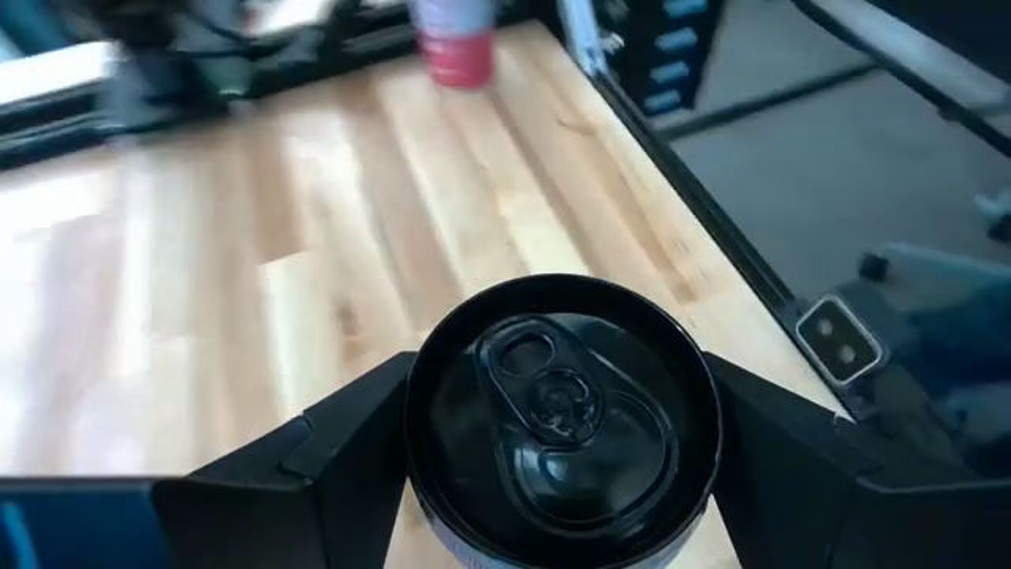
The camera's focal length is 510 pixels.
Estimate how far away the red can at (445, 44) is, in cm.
43.9
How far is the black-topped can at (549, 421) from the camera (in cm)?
8.9
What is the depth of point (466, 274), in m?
0.37
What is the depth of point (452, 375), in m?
0.09
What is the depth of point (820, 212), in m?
1.38
